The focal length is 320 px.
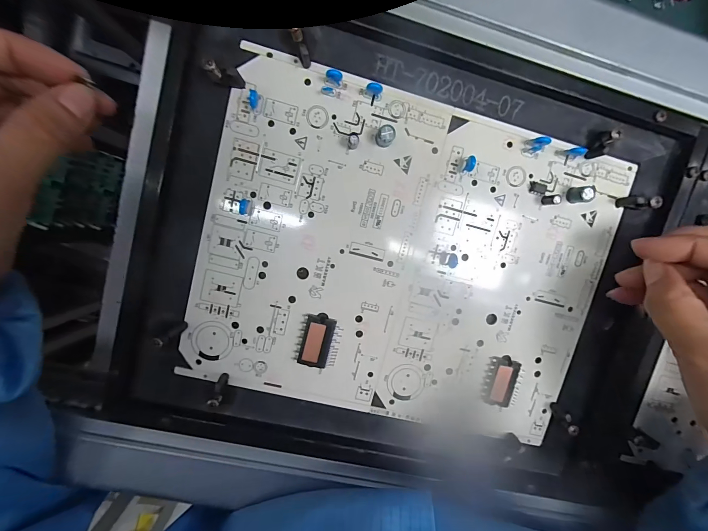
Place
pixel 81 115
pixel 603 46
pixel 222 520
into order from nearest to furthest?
pixel 81 115 → pixel 603 46 → pixel 222 520

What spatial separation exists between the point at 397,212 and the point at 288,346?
4.44 inches

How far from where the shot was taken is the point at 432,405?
0.735 feet

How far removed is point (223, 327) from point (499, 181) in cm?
20.1

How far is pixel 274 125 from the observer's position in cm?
19.0

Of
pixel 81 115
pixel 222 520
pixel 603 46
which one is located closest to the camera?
pixel 81 115

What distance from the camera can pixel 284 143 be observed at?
191 mm

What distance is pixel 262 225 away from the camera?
0.197m

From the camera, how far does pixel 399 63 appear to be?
19.1cm

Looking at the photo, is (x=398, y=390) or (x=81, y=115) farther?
(x=398, y=390)

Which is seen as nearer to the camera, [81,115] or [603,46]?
[81,115]

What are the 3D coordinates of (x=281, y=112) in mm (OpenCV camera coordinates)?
(-43, -91, 189)

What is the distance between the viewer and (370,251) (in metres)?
0.205

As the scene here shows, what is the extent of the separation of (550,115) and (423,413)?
215mm

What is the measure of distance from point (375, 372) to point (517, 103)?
197 mm

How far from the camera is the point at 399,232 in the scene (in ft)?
0.674

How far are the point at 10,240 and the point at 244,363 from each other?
13.6 cm

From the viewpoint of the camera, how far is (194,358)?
0.206 metres

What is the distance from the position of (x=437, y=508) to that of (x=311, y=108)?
9.99 inches

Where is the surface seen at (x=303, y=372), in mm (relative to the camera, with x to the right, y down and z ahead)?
(-34, 71, 212)

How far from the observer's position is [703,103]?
0.201 m

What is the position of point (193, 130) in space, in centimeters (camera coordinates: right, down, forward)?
(-9.5, -8.0, 18.7)
